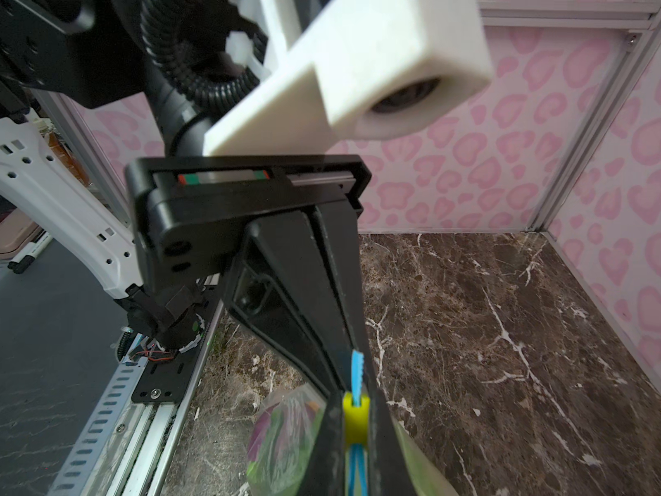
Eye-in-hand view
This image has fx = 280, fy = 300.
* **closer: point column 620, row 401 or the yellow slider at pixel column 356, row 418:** yellow slider at pixel column 356, row 418
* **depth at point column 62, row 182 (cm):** 33
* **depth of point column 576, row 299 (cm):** 50
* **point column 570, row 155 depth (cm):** 56
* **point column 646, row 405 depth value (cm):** 37
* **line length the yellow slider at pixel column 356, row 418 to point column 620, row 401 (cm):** 54
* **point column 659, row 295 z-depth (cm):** 41
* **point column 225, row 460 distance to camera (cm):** 37
